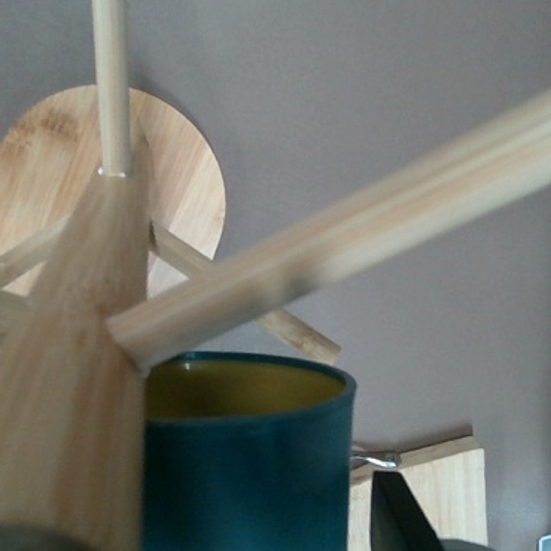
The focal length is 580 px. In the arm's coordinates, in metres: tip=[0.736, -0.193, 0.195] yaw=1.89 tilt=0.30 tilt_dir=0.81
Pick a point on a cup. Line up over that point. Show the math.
Cup: at (240, 504)
Where the gripper would land: (171, 283)
Offset right in the image ≈ 0.004 m
Offset up in the image ≈ 0.039 m (measured in the arm's xy plane; from this camera angle, the point appears below the landing spot)
Image right, in the arm's axes = (cos(yaw), sin(yaw)) = (cos(1.89), sin(1.89)) = (-0.314, 0.949)
Image up, in the arm's axes = (-sin(yaw), cos(yaw)) = (-0.949, -0.314)
Move = offset right × image right + offset up × image up = 0.004 × (-0.314, 0.949) + 0.039 × (-0.949, -0.314) = (-0.038, -0.008) m
New position = tip + move = (0.736, -0.193) + (-0.038, -0.008) = (0.698, -0.201) m
Length of the move = √((-0.038)² + (-0.008)²) = 0.039 m
Lined up to begin with (within 0.02 m)? 0.039 ≥ 0.02, so no
